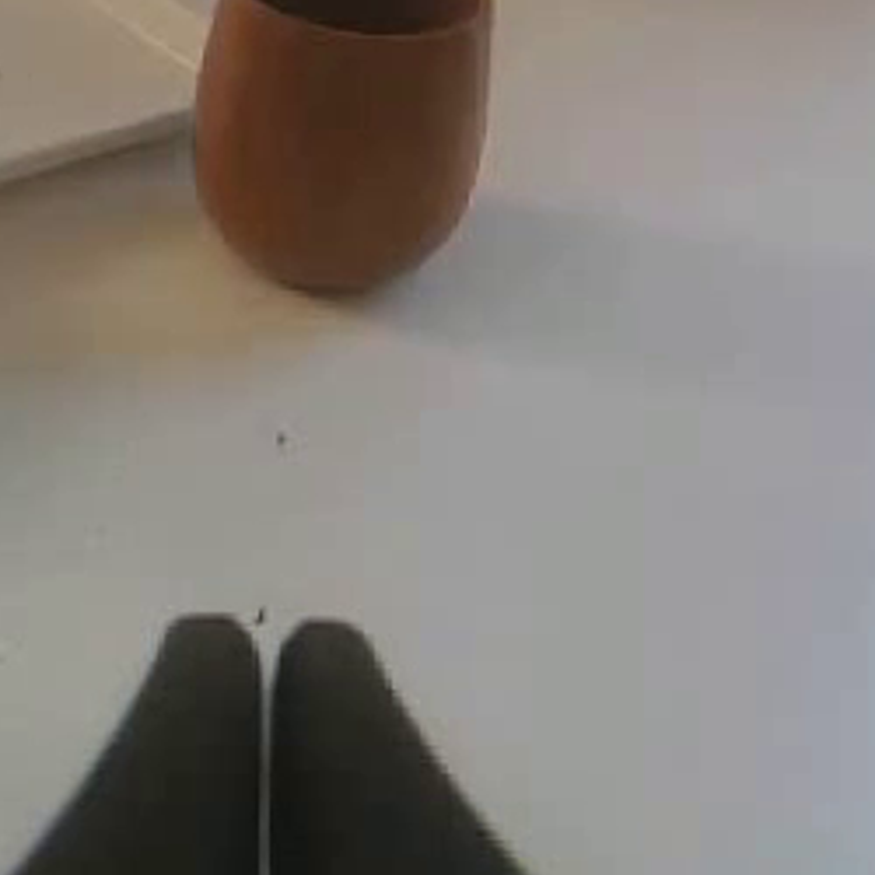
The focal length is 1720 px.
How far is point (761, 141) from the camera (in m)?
0.541
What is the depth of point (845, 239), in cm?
49.8
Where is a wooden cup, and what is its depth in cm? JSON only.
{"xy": [337, 103], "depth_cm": 40.0}
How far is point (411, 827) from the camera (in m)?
0.088
